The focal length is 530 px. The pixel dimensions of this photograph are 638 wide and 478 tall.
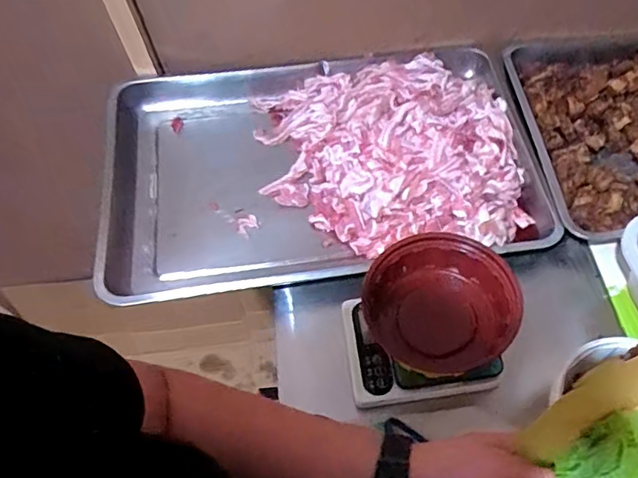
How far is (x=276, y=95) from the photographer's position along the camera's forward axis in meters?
0.879

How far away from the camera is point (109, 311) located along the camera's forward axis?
65.4cm

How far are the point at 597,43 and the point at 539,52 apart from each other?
0.097 metres

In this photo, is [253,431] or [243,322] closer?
[253,431]

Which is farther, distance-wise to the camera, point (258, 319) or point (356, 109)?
point (356, 109)

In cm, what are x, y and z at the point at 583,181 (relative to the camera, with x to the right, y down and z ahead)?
(37.0, -8.0, 72.0)

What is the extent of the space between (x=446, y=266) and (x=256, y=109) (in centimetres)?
42.6

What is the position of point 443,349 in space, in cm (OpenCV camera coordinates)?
(14.2, 12.6, 58.7)

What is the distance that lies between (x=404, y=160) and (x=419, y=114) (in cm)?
7.5

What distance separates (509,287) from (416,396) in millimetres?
164

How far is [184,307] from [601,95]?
696 mm

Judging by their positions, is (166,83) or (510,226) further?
(166,83)

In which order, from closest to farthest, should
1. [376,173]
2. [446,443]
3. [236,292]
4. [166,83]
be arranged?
[446,443]
[236,292]
[376,173]
[166,83]

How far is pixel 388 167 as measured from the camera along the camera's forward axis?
0.740 m

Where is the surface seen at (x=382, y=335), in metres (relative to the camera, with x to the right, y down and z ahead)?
(0.075, 0.113, 0.612)

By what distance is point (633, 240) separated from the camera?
0.609m

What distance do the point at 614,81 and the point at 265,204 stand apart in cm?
57.8

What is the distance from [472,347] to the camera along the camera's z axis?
0.579m

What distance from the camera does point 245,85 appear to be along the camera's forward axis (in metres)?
0.892

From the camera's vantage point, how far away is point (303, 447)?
380 millimetres

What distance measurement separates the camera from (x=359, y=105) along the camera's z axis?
2.613 ft

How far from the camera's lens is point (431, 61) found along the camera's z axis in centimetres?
84.1

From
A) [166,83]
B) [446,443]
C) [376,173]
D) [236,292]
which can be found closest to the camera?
[446,443]
